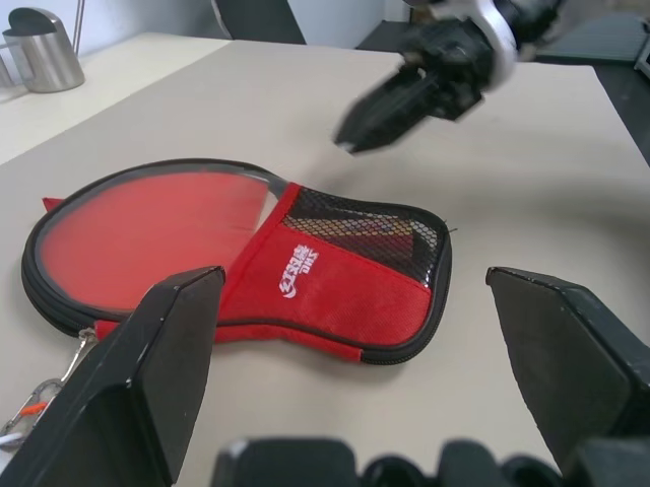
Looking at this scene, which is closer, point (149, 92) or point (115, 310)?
point (115, 310)

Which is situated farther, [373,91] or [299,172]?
[299,172]

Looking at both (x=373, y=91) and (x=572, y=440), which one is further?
(x=373, y=91)

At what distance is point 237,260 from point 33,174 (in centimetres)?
25.7

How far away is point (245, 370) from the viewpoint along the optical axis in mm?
202

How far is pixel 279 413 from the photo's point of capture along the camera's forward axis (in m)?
0.185

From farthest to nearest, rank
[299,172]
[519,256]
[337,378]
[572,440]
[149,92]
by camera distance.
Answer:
[149,92], [299,172], [519,256], [337,378], [572,440]

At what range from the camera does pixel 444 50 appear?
234 mm

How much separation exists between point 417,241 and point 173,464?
7.97 inches

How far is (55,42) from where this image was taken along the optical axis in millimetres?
494

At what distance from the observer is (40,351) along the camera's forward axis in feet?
0.689

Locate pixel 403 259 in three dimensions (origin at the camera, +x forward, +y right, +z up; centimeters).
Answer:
(23.5, 4.7, -0.7)

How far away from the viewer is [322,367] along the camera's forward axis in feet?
0.666

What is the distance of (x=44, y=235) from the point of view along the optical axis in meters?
0.264

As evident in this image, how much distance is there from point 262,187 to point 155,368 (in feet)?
0.842

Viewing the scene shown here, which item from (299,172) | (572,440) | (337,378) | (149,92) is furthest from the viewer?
(149,92)

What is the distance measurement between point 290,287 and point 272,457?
6.75 inches

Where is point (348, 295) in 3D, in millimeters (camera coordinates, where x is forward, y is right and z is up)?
(214, 14, -26)

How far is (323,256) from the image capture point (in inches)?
9.16

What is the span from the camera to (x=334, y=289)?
21.7 centimetres

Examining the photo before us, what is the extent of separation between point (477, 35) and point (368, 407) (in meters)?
0.223

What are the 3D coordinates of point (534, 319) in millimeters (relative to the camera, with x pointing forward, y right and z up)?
(82, 44, -15)
